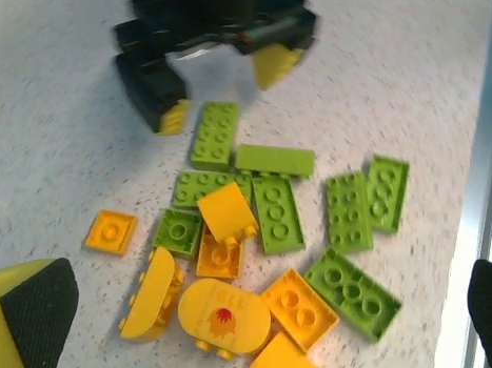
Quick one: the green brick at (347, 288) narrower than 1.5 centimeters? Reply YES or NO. NO
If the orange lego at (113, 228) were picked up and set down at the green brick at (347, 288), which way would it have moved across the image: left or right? Right
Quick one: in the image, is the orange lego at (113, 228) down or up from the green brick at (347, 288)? Up
